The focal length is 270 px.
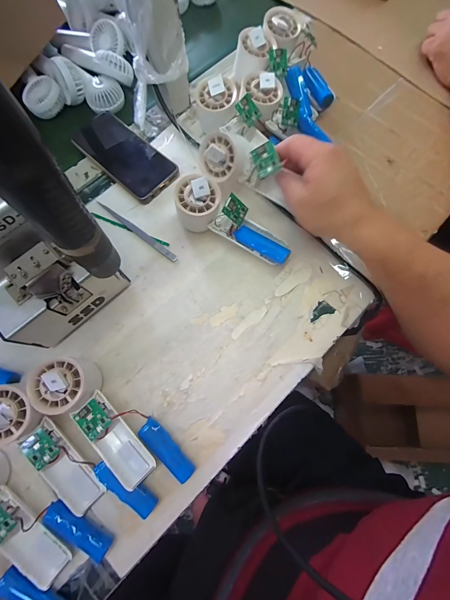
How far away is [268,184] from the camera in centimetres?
35.1

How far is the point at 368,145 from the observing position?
1.391 ft

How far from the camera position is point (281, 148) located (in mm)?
308

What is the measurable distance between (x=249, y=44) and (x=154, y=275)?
1.181 feet

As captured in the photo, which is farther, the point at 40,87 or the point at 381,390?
the point at 381,390

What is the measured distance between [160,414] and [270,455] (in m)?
0.179

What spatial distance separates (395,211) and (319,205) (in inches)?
7.29

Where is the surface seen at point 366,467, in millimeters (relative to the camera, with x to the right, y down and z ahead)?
(231, 273, 443)

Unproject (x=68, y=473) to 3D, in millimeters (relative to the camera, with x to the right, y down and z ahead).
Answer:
(-168, 187, 289)

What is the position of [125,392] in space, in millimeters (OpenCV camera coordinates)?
(-119, 110, 323)

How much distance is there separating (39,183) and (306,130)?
1.194 feet

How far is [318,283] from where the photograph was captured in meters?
0.363

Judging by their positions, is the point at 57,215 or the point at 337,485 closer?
the point at 57,215

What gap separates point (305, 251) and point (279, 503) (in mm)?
327

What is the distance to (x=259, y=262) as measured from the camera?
1.211ft

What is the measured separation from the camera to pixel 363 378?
829mm

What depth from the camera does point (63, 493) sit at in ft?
0.923

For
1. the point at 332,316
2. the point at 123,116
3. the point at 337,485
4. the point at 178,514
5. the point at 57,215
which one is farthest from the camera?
the point at 123,116

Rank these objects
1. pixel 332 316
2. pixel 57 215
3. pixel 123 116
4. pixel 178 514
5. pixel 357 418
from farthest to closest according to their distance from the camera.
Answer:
pixel 357 418
pixel 123 116
pixel 332 316
pixel 178 514
pixel 57 215

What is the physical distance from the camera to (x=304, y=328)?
0.347 meters

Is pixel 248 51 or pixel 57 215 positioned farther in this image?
pixel 248 51

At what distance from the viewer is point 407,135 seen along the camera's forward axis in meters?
0.427

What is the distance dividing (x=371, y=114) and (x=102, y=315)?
51.0 centimetres
